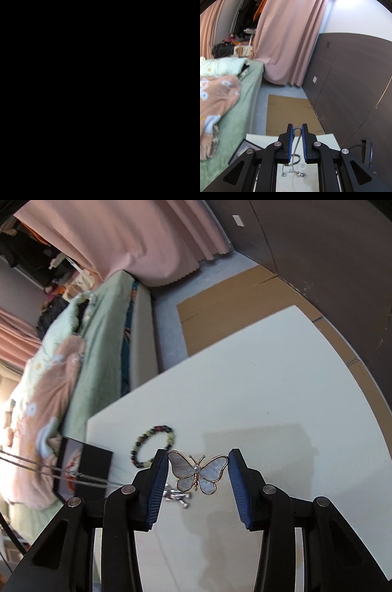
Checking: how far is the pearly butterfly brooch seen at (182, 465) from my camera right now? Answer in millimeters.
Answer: 118 mm.
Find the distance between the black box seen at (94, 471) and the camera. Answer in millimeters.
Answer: About 238 mm.
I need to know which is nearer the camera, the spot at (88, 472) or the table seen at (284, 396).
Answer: The table seen at (284, 396) is the nearer one.
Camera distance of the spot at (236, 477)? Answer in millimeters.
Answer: I'd estimate 90 mm.
